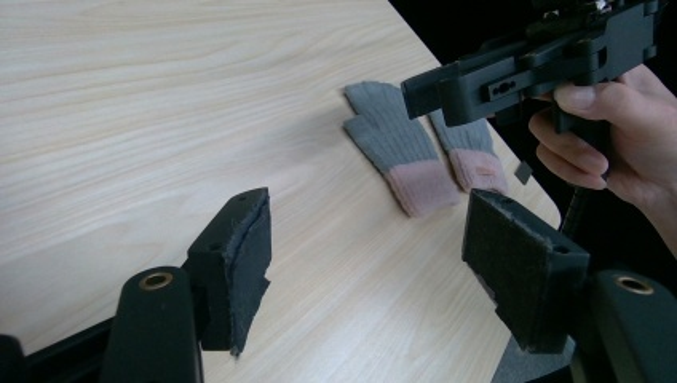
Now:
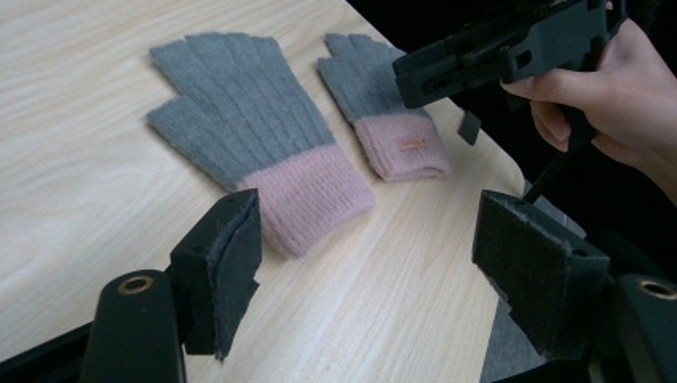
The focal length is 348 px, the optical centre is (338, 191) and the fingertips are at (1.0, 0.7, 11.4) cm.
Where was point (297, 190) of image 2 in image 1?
[420, 180]
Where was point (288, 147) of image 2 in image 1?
[414, 156]
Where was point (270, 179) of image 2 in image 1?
[406, 171]
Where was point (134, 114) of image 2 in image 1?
[336, 120]
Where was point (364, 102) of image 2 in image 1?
[456, 139]
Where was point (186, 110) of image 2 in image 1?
[362, 123]
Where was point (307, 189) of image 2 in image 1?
[425, 181]
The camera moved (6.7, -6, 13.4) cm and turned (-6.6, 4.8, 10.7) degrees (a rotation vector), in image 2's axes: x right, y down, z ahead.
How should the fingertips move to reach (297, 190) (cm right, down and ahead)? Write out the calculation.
In image 1: (420, 180)
Lens distortion: small
With the camera's turn undone = (420, 180) rotated by (6.6, -4.8, -10.7) degrees = (384, 128)
Parallax in x = 384 - 297 = 87 px
Pixels from centre = 384 - 338 = 46 px
Depth = (focal length · move right - pixels from centre · move ahead) / parallax = (348 · 6.7 - 46 · 13.4) / 87 = (2331.6 - 616.4) / 87 = 1715.2 / 87 = 19.7 cm
Right of the camera = (x - centre x) · depth / focal length = (297 - 338) · 19.7 / 348 = -2.3 cm
Down from the camera = (y - centre y) · depth / focal length = (190 - 191) · 19.7 / 348 = -0.1 cm
From the fingertips = (right, down, depth) - fingertips = (-2.3, -0.1, 19.7) - (1.0, 0.7, 11.4) = (-3.3, -0.8, 8.3) cm
Between the fingers? no
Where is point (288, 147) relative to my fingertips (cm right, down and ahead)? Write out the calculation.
In image 1: (414, 156)
Lens distortion: small
With the camera's turn undone = (414, 156) rotated by (6.6, -4.8, -10.7) degrees = (374, 105)
Parallax in x = 374 - 288 = 86 px
Pixels from centre = 374 - 338 = 36 px
Depth = (focal length · move right - pixels from centre · move ahead) / parallax = (348 · 6.7 - 36 · 13.4) / 86 = (2331.6 - 482.4) / 86 = 1849.2 / 86 = 21.5 cm
Right of the camera = (x - centre x) · depth / focal length = (288 - 338) · 21.5 / 348 = -3.1 cm
Down from the camera = (y - centre y) · depth / focal length = (147 - 191) · 21.5 / 348 = -2.7 cm
From the fingertips = (right, down, depth) - fingertips = (-3.1, -2.7, 21.5) - (1.0, 0.7, 11.4) = (-4.1, -3.4, 10.1) cm
Between the fingers? no
